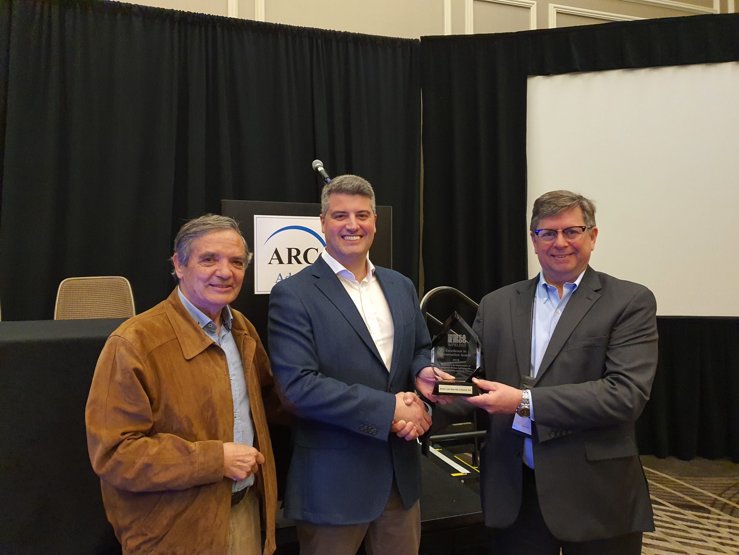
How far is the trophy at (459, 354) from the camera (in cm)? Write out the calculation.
Edges: (454, 311), (454, 396)
True size across the line of sight ≈ 20.9 cm
Apparent size = 396 - 311 = 85 px
Focal length ≈ 550 px
Depth = focal length * true size / apparent size = 550 * 20.9 / 85 = 135.2 cm
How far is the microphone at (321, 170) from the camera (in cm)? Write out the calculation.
Edges: (314, 159), (326, 183)
True size across the line of sight ≈ 12.0 cm
Apparent size = sqrt((326 - 314)^2 + (183 - 159)^2) = 27 px
Depth = focal length * true size / apparent size = 550 * 12.0 / 27 = 244.4 cm
